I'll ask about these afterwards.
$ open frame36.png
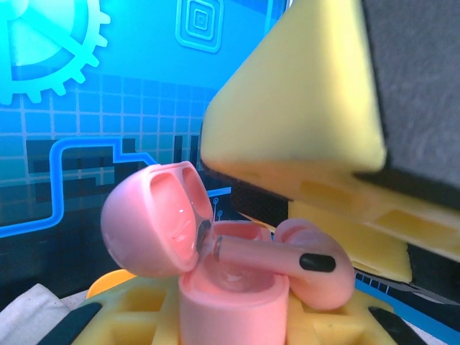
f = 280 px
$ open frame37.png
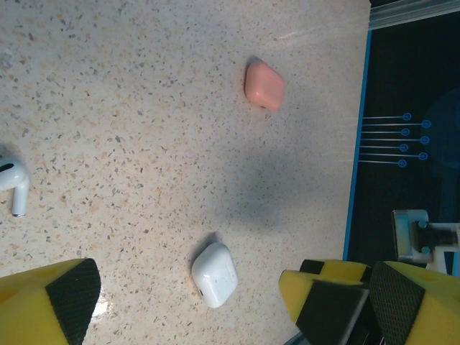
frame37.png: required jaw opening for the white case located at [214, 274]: 4.2 cm
